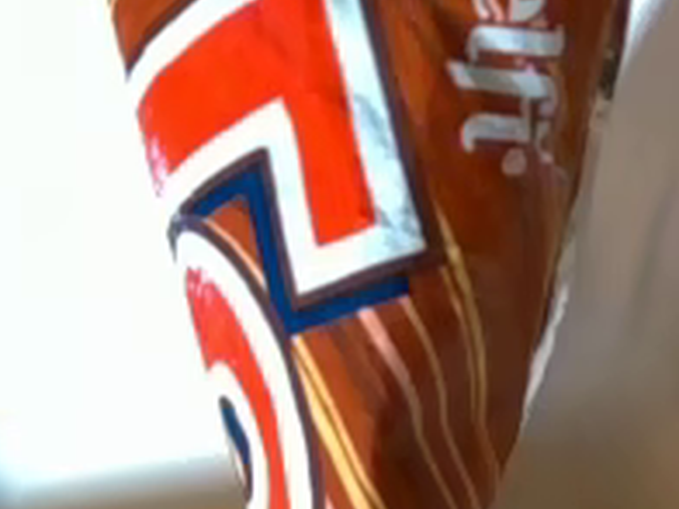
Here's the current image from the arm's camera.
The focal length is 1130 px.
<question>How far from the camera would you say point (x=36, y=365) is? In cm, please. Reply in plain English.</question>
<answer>Point (x=36, y=365) has a depth from the camera of 74 centimeters.</answer>
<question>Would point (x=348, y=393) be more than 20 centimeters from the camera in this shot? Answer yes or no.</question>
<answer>no</answer>
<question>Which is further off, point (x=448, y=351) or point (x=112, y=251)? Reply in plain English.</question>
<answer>In this photo, of point (x=448, y=351) and point (x=112, y=251), the more distant one is point (x=112, y=251).</answer>
